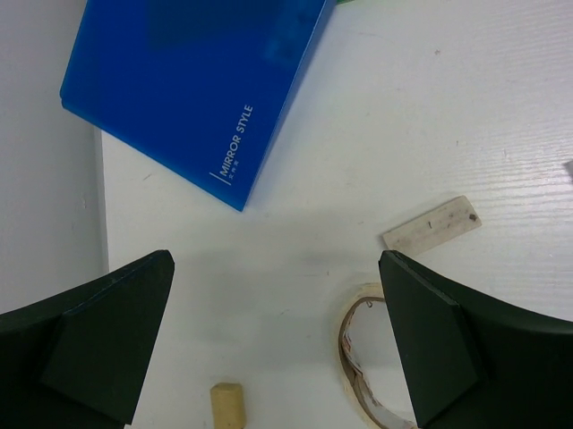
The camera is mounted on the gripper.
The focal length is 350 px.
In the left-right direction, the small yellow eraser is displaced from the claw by 3.9cm left.
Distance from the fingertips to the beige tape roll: 15.5cm.
